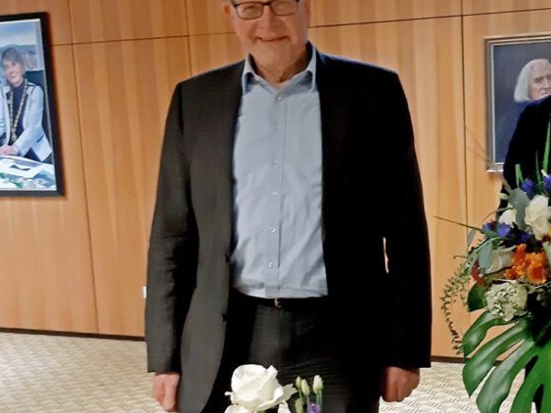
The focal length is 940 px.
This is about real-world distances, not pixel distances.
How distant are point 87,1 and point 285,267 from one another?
5710 mm

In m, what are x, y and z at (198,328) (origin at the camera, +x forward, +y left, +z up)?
(2.36, 0.19, -0.30)

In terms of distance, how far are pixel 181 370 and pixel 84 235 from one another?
5506 millimetres

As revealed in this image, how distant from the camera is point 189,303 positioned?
2454 millimetres

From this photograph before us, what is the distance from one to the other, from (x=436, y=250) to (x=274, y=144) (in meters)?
4.12

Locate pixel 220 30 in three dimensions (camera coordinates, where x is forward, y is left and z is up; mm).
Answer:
(7032, 387, 1280)

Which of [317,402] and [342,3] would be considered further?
[342,3]

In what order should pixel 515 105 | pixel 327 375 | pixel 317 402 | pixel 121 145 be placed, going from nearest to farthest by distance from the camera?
pixel 317 402 < pixel 327 375 < pixel 515 105 < pixel 121 145

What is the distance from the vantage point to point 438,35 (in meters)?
6.12

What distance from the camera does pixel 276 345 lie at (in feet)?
7.50

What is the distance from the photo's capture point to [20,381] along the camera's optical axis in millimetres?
6707

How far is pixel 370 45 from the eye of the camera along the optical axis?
639 centimetres

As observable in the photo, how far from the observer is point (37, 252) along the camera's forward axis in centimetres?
802

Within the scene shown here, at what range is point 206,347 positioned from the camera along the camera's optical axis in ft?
7.64

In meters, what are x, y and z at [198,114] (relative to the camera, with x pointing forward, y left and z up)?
(2.41, 0.19, 0.23)

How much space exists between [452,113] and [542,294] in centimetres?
456

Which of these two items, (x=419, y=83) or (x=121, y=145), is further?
(x=121, y=145)

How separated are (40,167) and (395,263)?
595 centimetres

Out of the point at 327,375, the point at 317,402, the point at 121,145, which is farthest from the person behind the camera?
the point at 121,145

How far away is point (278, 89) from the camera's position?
7.72 ft

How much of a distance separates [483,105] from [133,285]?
126 inches

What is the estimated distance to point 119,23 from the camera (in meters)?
7.41

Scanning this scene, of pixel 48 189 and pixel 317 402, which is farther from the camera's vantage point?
pixel 48 189
